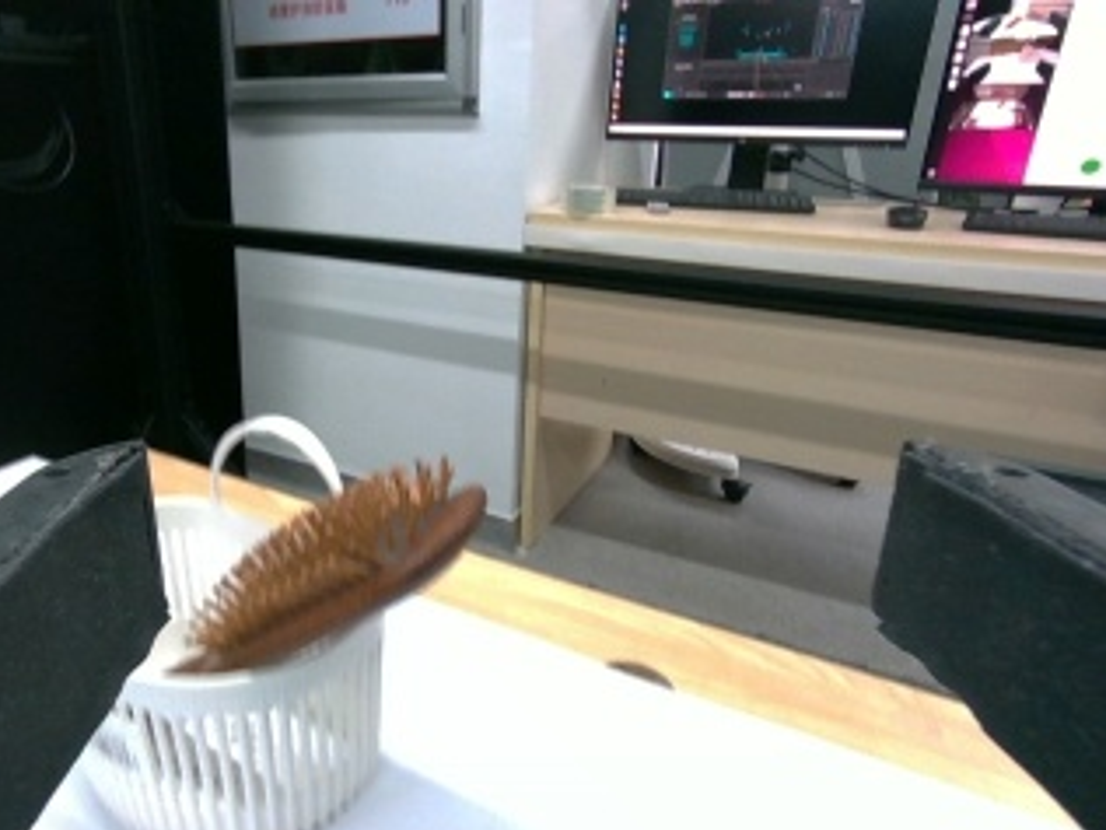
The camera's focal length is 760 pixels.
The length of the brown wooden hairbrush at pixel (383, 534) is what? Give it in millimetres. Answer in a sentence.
The longest side of the brown wooden hairbrush at pixel (383, 534) is approximately 128 mm.
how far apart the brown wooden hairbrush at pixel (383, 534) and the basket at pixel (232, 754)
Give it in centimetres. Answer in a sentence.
Measured point to point, the brown wooden hairbrush at pixel (383, 534) and the basket at pixel (232, 754) are 11.1 cm apart.
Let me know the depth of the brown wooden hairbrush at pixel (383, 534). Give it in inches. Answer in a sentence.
The camera sees the brown wooden hairbrush at pixel (383, 534) at a depth of 10.3 in.
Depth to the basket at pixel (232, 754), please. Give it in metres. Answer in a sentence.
The depth of the basket at pixel (232, 754) is 0.290 m.
